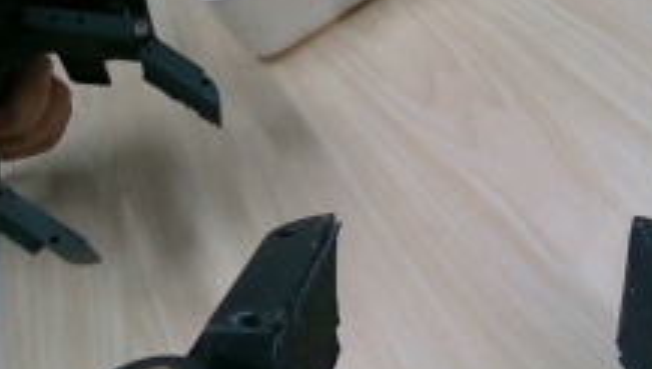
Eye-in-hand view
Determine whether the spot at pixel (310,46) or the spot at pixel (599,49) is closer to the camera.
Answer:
the spot at pixel (599,49)
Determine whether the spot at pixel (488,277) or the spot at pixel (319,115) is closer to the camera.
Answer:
the spot at pixel (488,277)
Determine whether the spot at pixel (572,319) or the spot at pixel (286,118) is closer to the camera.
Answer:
the spot at pixel (572,319)
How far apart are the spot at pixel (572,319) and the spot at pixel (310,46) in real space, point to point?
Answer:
0.238 metres
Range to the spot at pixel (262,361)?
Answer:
0.072 metres
